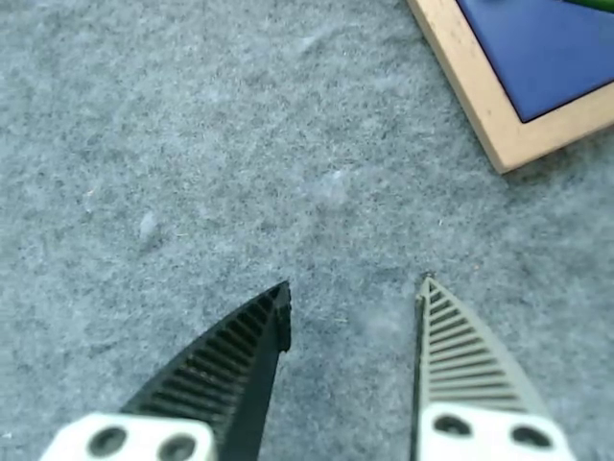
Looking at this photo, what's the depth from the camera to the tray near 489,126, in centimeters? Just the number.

12.2

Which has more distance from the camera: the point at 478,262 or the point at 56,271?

point at 56,271

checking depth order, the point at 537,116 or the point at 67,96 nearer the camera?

point at 537,116

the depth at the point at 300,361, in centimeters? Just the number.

13.6

